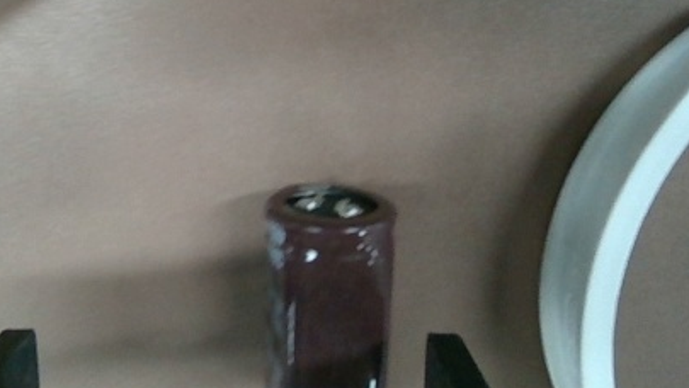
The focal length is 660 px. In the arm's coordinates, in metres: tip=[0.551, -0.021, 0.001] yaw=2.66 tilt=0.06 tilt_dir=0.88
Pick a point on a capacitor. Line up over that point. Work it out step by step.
Capacitor: pixel (329, 359)
Going straight down, the gripper lands at: (233, 350)
Offset right in the image ≈ 0.024 m
Offset up in the image ≈ 0.011 m
Image right, in the arm's axes = (cos(yaw), sin(yaw)) = (cos(2.66), sin(2.66)) = (-0.886, 0.463)
Image up, in the arm's axes = (-sin(yaw), cos(yaw)) = (-0.463, -0.886)
Move = offset right · image right + offset up · image up = 0.024 · (-0.886, 0.463) + 0.011 · (-0.463, -0.886) = (-0.026, 0.001) m
Goal = tip + move = (0.551, -0.021) + (-0.026, 0.001) = (0.525, -0.020) m
Length of the move = √((-0.026)² + 0.001²) = 0.026 m
Already lined up (within 0.02 m)? 0.026 ≥ 0.02, so no
